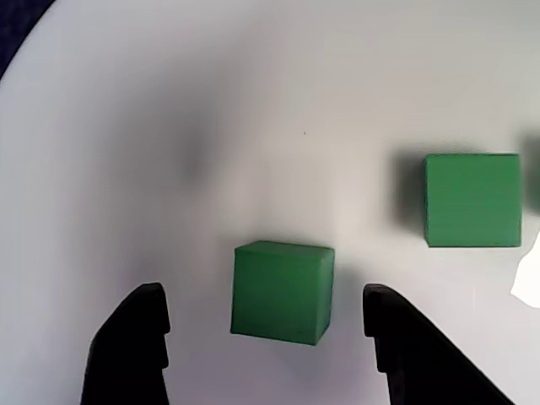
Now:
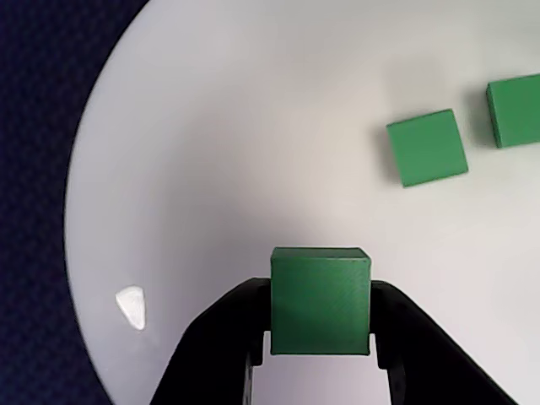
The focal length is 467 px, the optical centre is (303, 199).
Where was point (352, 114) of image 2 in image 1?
[376, 102]
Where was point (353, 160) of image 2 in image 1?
[363, 164]
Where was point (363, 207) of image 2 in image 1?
[361, 230]
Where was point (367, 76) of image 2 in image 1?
[408, 58]
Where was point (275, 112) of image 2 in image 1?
[272, 75]
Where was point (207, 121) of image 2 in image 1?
[178, 66]
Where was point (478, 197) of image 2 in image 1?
[513, 252]
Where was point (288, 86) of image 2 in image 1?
[299, 45]
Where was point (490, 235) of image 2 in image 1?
[514, 303]
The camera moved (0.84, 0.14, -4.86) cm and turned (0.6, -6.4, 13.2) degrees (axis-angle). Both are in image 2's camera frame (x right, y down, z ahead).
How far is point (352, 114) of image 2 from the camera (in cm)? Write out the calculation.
In image 1: (376, 102)
Lens distortion: small
With the camera's turn undone = (376, 102) rotated by (-0.6, 6.4, -13.2) degrees = (406, 85)
Parallax in x = 406 - 352 = 54 px
Pixels from centre = 406 - 303 = 103 px
Depth = (focal length * move right - pixels from centre * move ahead) / parallax = (467 * 0.84 - 103 * (-4.86)) / 54 = (392.28 - (-500.58)) / 54 = 892.86 / 54 = 16.5 cm
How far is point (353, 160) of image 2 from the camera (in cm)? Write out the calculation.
In image 1: (363, 164)
Lens distortion: small
With the camera's turn undone = (363, 164) rotated by (-0.6, 6.4, -13.2) degrees = (407, 149)
Parallax in x = 407 - 353 = 54 px
Pixels from centre = 407 - 303 = 104 px
Depth = (focal length * move right - pixels from centre * move ahead) / parallax = (467 * 0.84 - 104 * (-4.86)) / 54 = (392.28 - (-505.44)) / 54 = 897.72 / 54 = 16.6 cm
